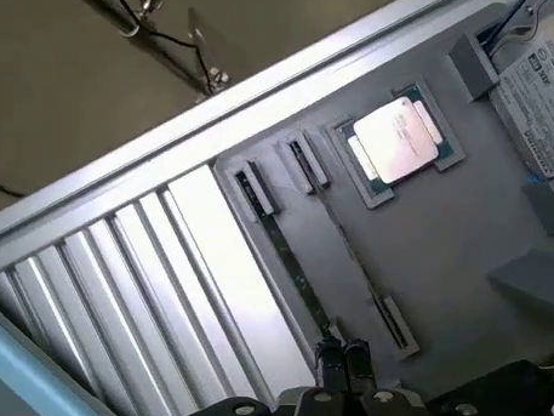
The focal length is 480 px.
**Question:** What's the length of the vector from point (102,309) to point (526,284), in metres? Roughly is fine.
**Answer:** Roughly 0.26 m in a straight line.

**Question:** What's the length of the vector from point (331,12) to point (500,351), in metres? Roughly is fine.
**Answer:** Roughly 1.06 m in a straight line.

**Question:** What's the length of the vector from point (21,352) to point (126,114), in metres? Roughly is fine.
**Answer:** Roughly 1.01 m in a straight line.

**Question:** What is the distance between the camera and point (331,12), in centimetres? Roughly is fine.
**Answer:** 117 cm.

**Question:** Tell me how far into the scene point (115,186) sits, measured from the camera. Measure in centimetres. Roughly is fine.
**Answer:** Roughly 32 cm from the viewpoint.

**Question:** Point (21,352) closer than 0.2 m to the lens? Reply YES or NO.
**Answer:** NO

